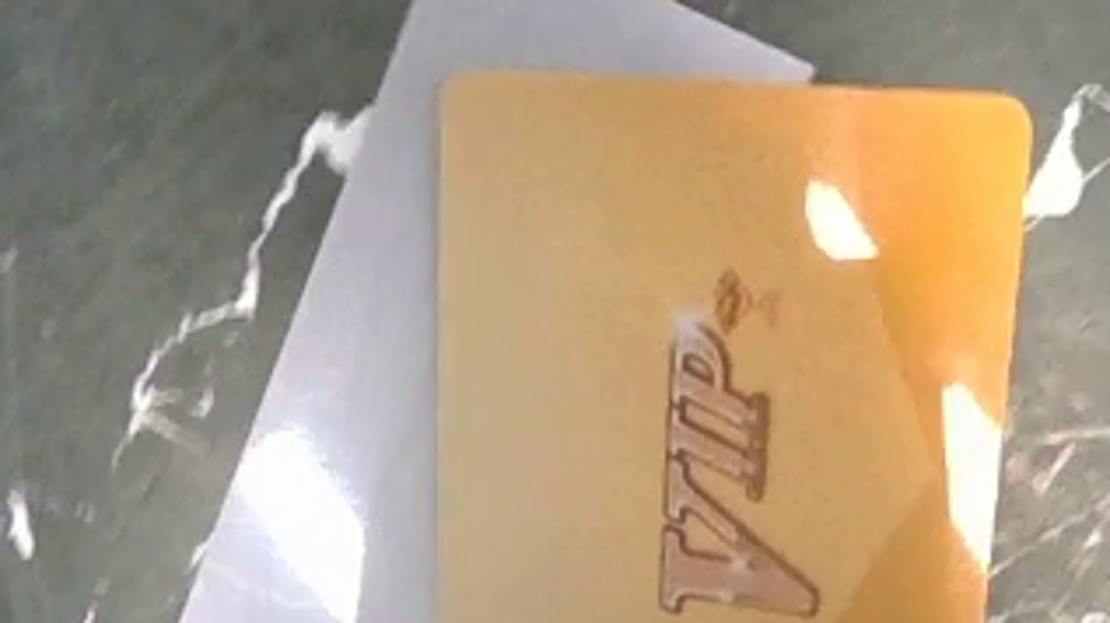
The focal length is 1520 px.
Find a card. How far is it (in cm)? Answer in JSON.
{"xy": [723, 246], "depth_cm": 13.0}
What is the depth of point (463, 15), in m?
0.138
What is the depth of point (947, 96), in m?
0.127
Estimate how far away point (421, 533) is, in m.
0.149
